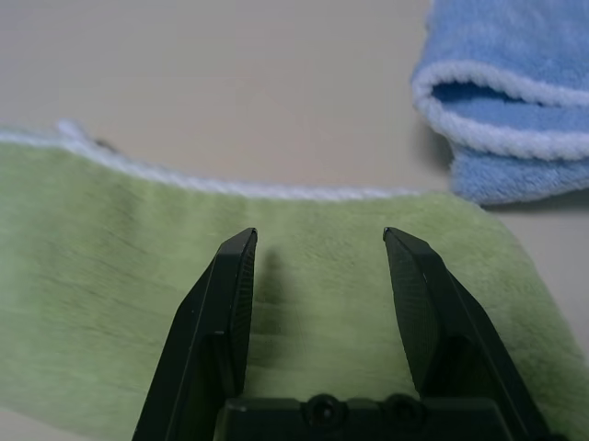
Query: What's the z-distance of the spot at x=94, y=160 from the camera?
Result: From the look of it, the spot at x=94, y=160 is 19.5cm from the camera.
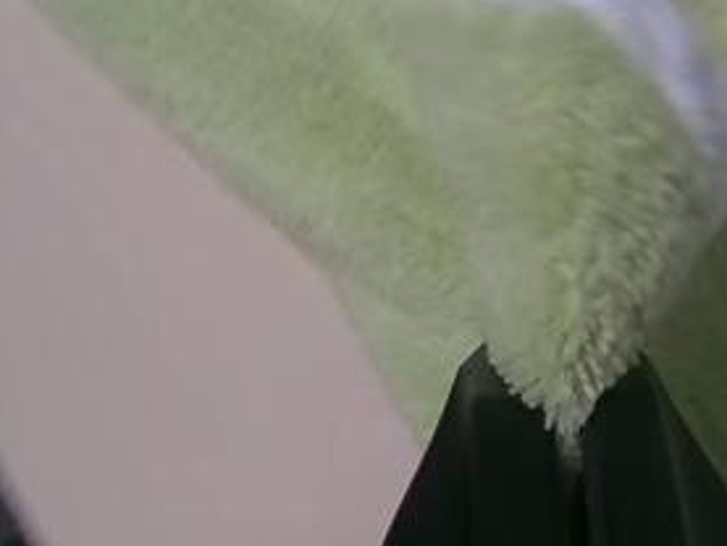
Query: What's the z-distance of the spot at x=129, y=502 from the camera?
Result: From the look of it, the spot at x=129, y=502 is 22.3cm from the camera.
